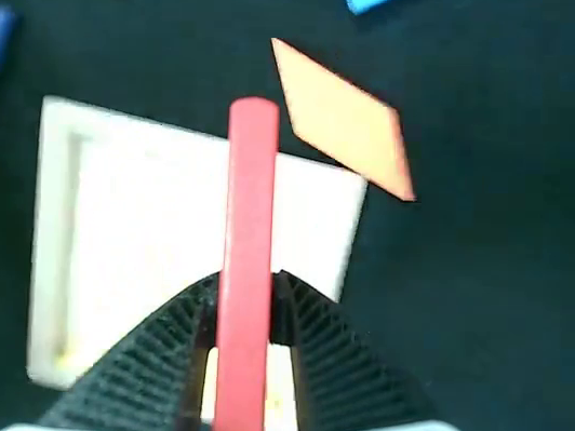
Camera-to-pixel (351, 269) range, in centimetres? By my estimate, pixel (351, 269) is 20.1 centimeters from the camera.
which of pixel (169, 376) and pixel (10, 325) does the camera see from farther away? Between pixel (169, 376) and pixel (10, 325), the object deeper in the scene is pixel (10, 325).
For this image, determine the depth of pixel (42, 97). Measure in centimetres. Pixel (42, 97) appears at a camera distance of 18.7 centimeters.
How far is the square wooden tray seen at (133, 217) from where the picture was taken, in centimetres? The z-distance from the camera to the square wooden tray seen at (133, 217) is 19.6 centimeters.
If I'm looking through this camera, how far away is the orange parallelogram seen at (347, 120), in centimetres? The orange parallelogram seen at (347, 120) lies at roughly 18.4 centimeters from the camera.
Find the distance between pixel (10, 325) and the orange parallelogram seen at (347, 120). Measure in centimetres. The vector from pixel (10, 325) to the orange parallelogram seen at (347, 120) has a length of 16.8 centimeters.
